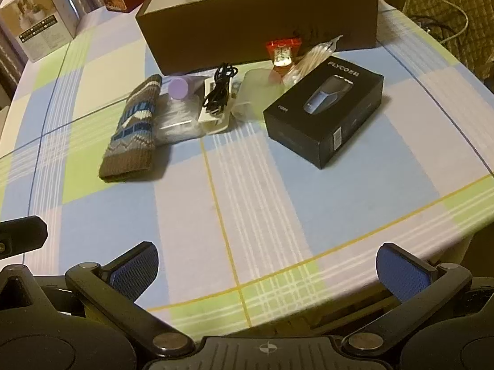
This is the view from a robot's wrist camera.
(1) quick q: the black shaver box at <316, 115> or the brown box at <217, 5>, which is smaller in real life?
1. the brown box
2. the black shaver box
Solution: 2
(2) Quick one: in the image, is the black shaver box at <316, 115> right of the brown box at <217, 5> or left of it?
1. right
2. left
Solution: 1
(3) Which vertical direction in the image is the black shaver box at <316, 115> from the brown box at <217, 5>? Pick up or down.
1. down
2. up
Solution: 1
